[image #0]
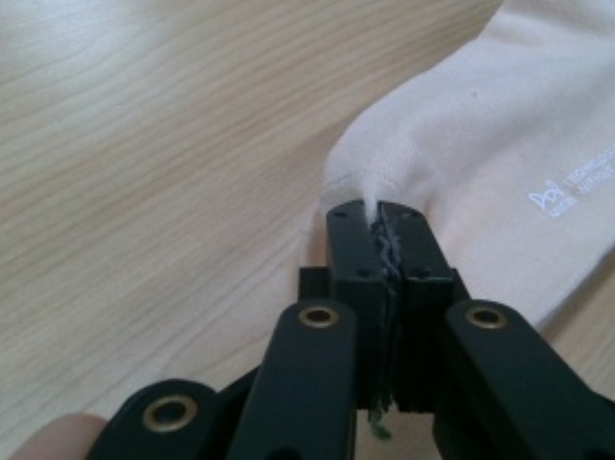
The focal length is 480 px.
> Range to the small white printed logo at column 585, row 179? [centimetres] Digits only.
15.8
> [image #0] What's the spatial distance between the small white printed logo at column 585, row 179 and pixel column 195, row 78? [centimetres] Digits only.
14.7
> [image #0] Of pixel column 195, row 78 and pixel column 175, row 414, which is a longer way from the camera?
pixel column 195, row 78
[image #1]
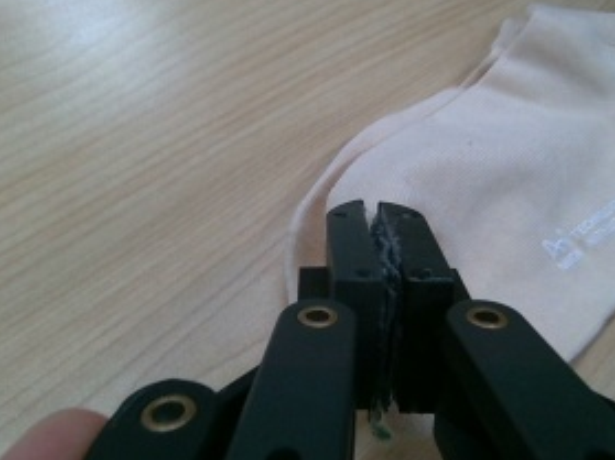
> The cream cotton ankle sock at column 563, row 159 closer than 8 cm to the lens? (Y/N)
N
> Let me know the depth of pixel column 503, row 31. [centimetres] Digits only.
18.9
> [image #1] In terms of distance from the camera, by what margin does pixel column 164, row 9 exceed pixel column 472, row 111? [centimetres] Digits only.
2.8
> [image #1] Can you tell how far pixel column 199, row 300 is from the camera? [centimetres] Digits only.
13.3
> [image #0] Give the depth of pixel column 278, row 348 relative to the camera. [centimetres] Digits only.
6.8
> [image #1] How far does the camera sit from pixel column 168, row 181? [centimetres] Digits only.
15.2
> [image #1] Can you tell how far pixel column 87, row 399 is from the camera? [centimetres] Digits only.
11.9
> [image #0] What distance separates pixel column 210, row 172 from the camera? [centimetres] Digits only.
16.8
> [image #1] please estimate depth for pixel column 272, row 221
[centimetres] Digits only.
14.6
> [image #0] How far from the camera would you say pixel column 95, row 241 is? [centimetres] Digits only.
15.2
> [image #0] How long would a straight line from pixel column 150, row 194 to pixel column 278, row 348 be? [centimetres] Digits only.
10.9
